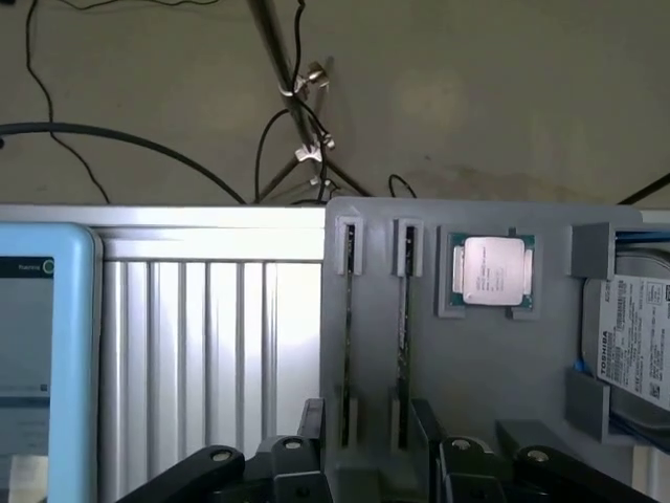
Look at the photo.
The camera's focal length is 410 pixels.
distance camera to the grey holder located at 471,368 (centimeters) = 27
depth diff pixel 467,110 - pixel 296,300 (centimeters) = 85
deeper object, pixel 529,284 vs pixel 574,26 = pixel 574,26
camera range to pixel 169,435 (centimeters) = 28
